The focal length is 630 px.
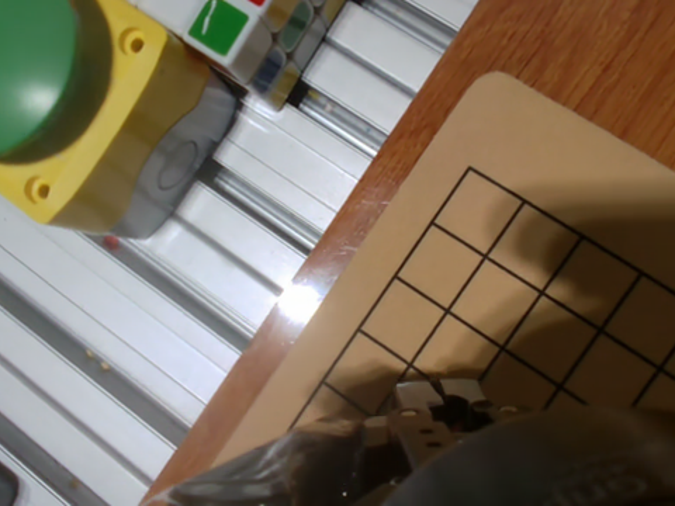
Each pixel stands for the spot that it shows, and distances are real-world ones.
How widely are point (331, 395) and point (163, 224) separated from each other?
9.5cm

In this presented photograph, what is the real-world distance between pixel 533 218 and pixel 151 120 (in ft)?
0.440

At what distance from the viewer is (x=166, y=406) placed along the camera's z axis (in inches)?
9.82

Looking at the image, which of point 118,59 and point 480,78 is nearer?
point 118,59

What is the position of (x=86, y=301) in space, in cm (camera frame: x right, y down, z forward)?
(-10.2, 2.0, 25.7)

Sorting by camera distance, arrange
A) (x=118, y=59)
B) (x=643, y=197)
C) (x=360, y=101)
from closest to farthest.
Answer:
1. (x=118, y=59)
2. (x=643, y=197)
3. (x=360, y=101)

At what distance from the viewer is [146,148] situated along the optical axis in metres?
0.207

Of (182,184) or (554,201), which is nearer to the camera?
(554,201)

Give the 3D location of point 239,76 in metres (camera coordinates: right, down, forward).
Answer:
(-0.031, -0.057, 0.205)

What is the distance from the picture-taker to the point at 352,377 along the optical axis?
23.4cm

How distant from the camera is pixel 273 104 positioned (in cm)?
24.0

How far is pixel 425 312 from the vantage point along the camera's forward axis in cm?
23.1

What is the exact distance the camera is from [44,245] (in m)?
0.262

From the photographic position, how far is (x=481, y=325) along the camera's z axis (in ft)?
0.747

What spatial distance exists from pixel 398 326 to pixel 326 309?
1.08 inches

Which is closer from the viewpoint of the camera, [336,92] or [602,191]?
[602,191]

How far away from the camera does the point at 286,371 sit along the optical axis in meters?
0.239

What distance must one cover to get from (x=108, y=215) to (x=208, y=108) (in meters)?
0.052

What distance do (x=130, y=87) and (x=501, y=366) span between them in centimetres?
15.3

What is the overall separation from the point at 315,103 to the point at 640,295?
0.136 meters

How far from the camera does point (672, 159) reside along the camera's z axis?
22.1cm

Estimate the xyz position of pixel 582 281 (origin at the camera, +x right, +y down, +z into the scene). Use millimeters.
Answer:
(85, 10, 223)

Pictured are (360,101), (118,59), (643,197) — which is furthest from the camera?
(360,101)
